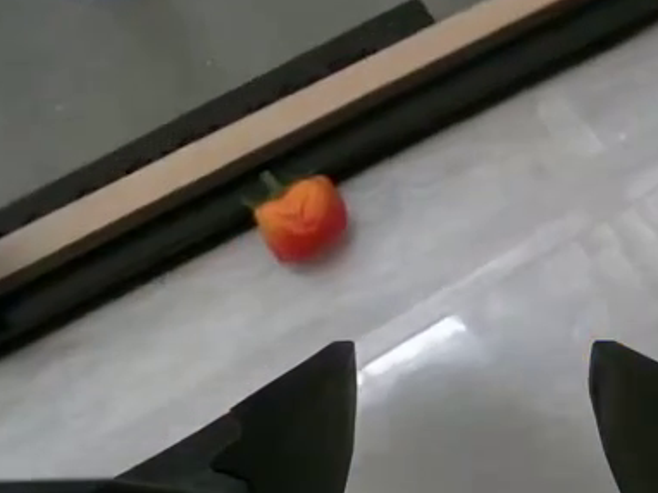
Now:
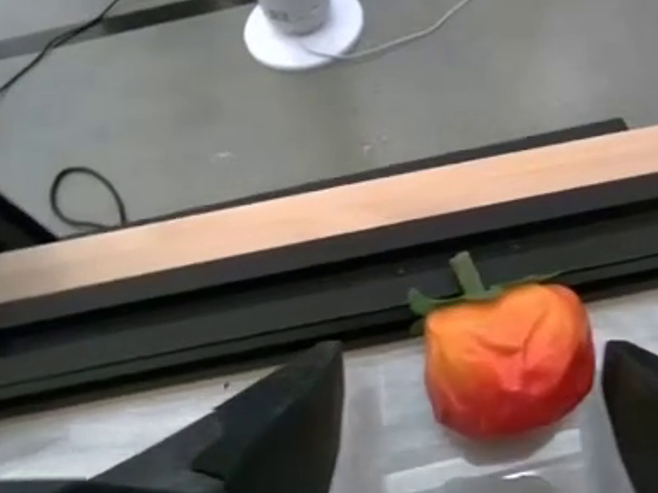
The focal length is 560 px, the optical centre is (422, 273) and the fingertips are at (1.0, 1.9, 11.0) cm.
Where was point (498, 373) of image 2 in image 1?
[292, 227]
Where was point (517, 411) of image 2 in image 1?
[307, 242]
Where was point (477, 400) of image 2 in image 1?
[287, 243]
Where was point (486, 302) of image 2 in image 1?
[278, 196]
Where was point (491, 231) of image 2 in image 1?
[289, 150]
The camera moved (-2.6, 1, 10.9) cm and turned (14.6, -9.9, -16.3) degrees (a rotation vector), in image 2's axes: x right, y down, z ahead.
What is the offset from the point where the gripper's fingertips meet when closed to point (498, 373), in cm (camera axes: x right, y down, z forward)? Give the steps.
In image 1: (292, 227)
Lens distortion: small
Corrected for the turn = (292, 227) rotated by (-14.6, 9.9, 16.3) degrees = (387, 348)
Disparity in x = 387 − 498 = -111 px
Pixels from centre = 387 − 422 = -35 px
Depth = (focal length × move right − pixels from centre × move ahead) / disparity = (560 × (-2.6) − (-35) × 10.9) / (-111) = (-1456 − (-381.5)) / (-111) = -1074.5 / (-111) = 9.7 cm
Right of the camera = (x − centre x) × depth / focal length = (498 − 422) × 9.7 / 560 = 1.3 cm
Down from the camera = (y − centre y) × depth / focal length = (373 − 273) × 9.7 / 560 = 1.7 cm
From the fingertips = (right, down, depth) − fingertips = (1.3, 1.7, 9.7) − (1.0, 1.9, 11.0) = (0.3, -0.2, -1.3) cm
Between the fingers? yes
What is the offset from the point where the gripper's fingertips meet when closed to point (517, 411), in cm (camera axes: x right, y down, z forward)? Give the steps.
In image 1: (307, 242)
Lens distortion: small
Corrected for the turn = (307, 242) rotated by (-14.6, 9.9, 16.3) degrees = (397, 366)
Disparity in x = 397 − 517 = -120 px
Pixels from centre = 397 − 422 = -25 px
Depth = (focal length × move right − pixels from centre × move ahead) / disparity = (560 × (-2.6) − (-25) × 10.9) / (-120) = (-1456 − (-272.5)) / (-120) = -1183.5 / (-120) = 9.9 cm
Right of the camera = (x − centre x) × depth / focal length = (517 − 422) × 9.9 / 560 = 1.7 cm
Down from the camera = (y − centre y) × depth / focal length = (411 − 273) × 9.9 / 560 = 2.4 cm
From the fingertips = (right, down, depth) − fingertips = (1.7, 2.4, 9.9) − (1.0, 1.9, 11.0) = (0.7, 0.5, -1.1) cm
Between the fingers? yes
